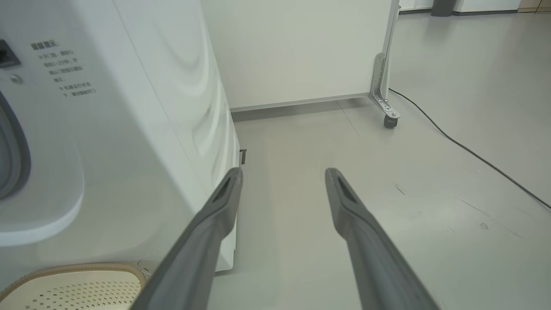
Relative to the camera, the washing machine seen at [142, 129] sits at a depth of 0.195 metres.
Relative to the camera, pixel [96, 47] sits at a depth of 0.149 metres.
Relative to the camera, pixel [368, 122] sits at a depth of 0.806 metres.
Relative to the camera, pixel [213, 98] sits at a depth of 0.463 metres.
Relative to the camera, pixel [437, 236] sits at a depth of 0.450 metres.
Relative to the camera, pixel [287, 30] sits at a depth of 0.675 metres.
